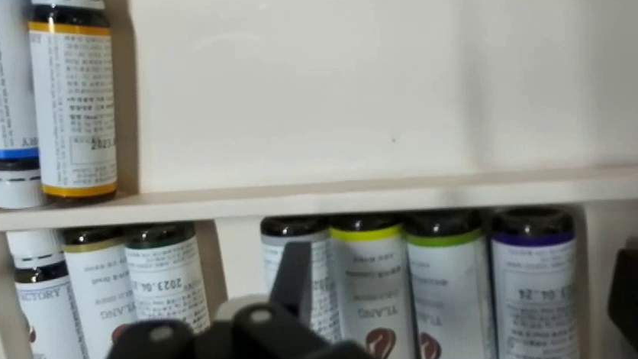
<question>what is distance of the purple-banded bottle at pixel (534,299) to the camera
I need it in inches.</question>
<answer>6.3 in</answer>
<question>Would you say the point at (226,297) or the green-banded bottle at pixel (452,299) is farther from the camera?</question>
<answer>the point at (226,297)</answer>
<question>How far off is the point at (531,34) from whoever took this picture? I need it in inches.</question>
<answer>6.6 in</answer>
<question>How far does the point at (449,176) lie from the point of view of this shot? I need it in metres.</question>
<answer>0.181 m</answer>
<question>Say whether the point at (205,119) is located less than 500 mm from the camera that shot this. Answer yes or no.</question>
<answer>yes</answer>
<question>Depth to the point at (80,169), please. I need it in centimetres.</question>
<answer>20.3 cm</answer>
